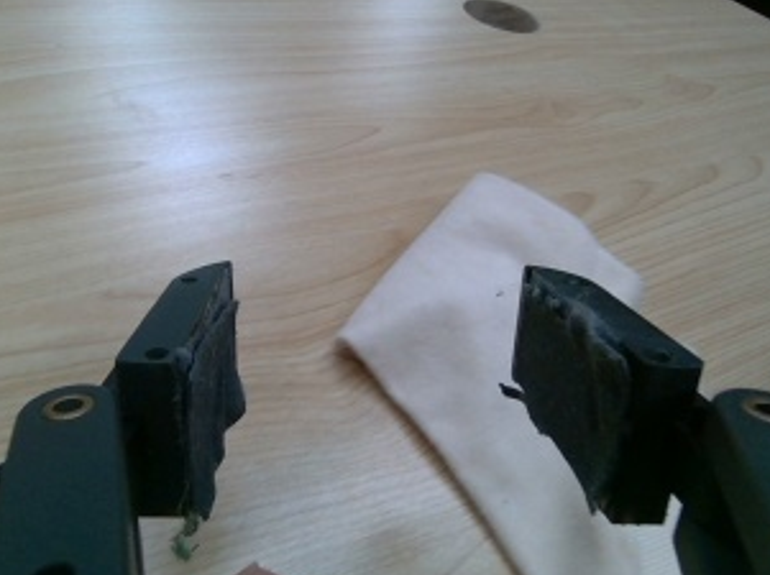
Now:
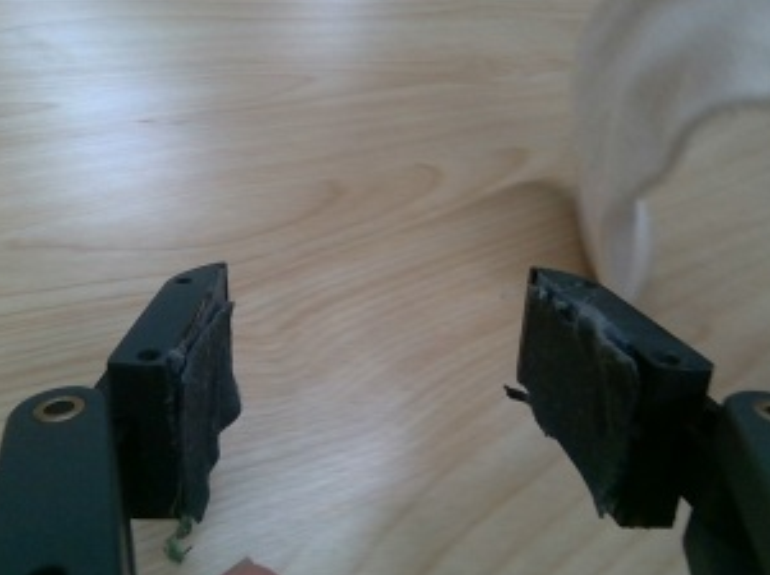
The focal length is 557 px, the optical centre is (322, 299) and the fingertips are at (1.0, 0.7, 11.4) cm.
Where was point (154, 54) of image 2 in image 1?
[235, 111]
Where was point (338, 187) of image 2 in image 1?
[402, 237]
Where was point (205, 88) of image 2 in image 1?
[280, 141]
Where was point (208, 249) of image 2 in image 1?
[278, 298]
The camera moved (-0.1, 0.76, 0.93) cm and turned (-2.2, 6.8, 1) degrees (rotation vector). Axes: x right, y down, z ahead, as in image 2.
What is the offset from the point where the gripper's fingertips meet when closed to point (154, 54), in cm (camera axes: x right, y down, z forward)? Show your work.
In image 1: (235, 111)
Lens distortion: small
Without the rotation = (235, 111) rotated by (2.2, -6.8, -1) degrees = (160, 84)
Shift in y = 84 - 54 = 30 px
Pixels from centre = 84 - 299 = -215 px
Depth = (focal length * move down - pixels from centre * move ahead) / shift = (557 * 0.76 - (-215) * 0.93) / 30 = (423.32 - (-199.95)) / 30 = 623.27 / 30 = 20.8 cm
Right of the camera = (x - centre x) * depth / focal length = (154 - 322) * 20.8 / 557 = -6.3 cm
Down from the camera = (y - centre y) * depth / focal length = (54 - 299) * 20.8 / 557 = -9.1 cm
From the fingertips = (right, down, depth) - fingertips = (-6.3, -9.1, 20.8) - (1.0, 0.7, 11.4) = (-7.3, -9.8, 9.4) cm
Between the fingers? no
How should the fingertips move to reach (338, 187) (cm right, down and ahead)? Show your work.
In image 1: (402, 237)
Lens distortion: small
Without the rotation = (402, 237) rotated by (2.2, -6.8, -1) degrees = (334, 215)
Shift in y = 215 - 187 = 28 px
Pixels from centre = 215 - 299 = -84 px
Depth = (focal length * move down - pixels from centre * move ahead) / shift = (557 * 0.76 - (-84) * 0.93) / 28 = (423.32 - (-78.12)) / 28 = 501.44 / 28 = 17.9 cm
Right of the camera = (x - centre x) * depth / focal length = (338 - 322) * 17.9 / 557 = 0.5 cm
Down from the camera = (y - centre y) * depth / focal length = (187 - 299) * 17.9 / 557 = -3.6 cm
From the fingertips = (right, down, depth) - fingertips = (0.5, -3.6, 17.9) - (1.0, 0.7, 11.4) = (-0.5, -4.3, 6.5) cm
Between the fingers? no
